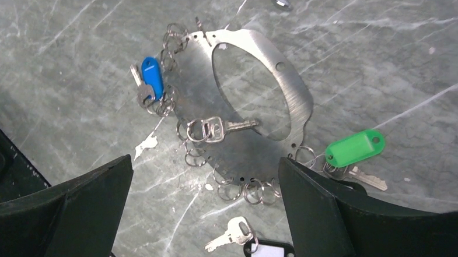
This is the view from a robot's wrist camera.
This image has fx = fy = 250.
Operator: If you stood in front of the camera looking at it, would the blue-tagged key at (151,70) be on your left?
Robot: no
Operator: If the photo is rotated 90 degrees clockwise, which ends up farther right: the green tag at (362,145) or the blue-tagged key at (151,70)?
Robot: the blue-tagged key
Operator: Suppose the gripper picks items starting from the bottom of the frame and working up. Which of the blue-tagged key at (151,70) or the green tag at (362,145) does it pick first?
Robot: the green tag
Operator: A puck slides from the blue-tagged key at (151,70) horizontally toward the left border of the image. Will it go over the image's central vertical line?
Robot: no
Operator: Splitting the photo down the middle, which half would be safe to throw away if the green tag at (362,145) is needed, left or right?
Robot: left
